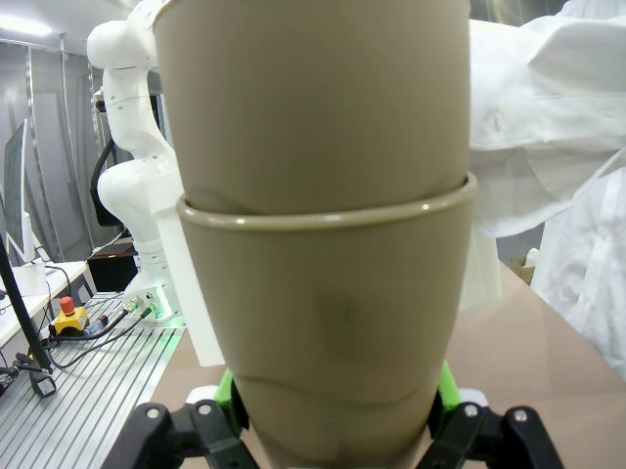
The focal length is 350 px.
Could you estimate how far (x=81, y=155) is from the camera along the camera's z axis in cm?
348.9

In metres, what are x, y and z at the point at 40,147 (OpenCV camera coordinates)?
(-2.786, -0.994, 2.703)

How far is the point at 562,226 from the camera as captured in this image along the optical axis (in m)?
0.492

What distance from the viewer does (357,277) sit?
0.067m

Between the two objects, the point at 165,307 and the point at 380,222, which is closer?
the point at 380,222

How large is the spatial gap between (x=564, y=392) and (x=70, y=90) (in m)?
4.655

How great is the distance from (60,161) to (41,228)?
2.612ft

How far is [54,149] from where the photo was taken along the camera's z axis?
9.685ft

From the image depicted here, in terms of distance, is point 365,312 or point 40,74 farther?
point 40,74

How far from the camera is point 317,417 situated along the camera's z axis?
0.086 meters

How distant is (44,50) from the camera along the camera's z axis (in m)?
2.497

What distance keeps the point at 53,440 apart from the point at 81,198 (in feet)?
12.945

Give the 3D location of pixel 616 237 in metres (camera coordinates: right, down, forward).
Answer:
(0.494, -0.011, 0.419)

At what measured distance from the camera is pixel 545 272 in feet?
1.785

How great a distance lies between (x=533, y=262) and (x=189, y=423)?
2700 mm

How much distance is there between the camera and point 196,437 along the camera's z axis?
85mm

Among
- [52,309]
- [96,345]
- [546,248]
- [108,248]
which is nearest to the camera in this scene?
[546,248]

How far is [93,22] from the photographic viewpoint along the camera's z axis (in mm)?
2733

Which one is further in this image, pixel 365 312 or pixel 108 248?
pixel 108 248

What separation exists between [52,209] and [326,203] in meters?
4.015

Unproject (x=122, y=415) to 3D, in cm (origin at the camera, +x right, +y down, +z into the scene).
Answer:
(-34.9, 31.3, 52.1)

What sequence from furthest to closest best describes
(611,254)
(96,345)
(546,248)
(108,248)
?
(108,248) → (96,345) → (546,248) → (611,254)

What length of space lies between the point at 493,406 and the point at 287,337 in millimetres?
365
